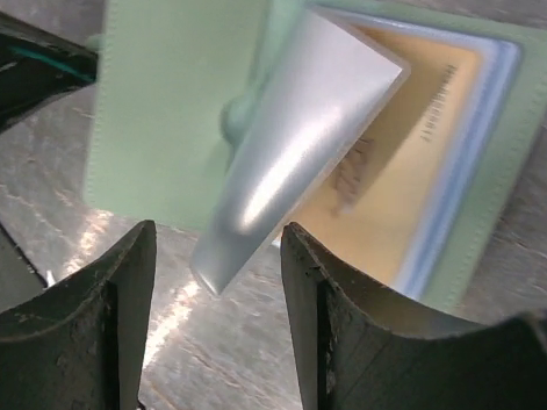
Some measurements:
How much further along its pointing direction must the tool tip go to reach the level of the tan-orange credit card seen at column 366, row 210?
1.2 cm
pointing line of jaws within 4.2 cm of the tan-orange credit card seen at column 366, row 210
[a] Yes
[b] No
b
